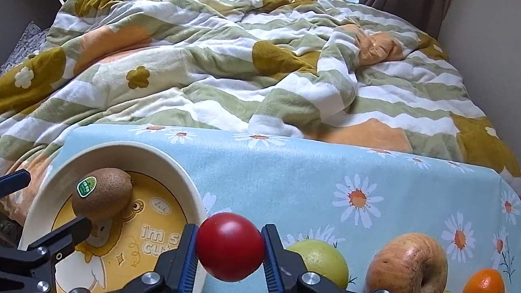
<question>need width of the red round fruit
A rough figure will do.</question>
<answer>3 centimeters</answer>
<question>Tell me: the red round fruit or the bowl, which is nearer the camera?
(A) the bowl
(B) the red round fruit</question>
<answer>(B)</answer>
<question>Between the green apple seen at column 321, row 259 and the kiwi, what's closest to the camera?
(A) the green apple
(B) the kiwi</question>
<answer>(A)</answer>
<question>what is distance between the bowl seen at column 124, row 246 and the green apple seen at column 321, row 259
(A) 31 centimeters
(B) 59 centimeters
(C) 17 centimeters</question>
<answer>(C)</answer>
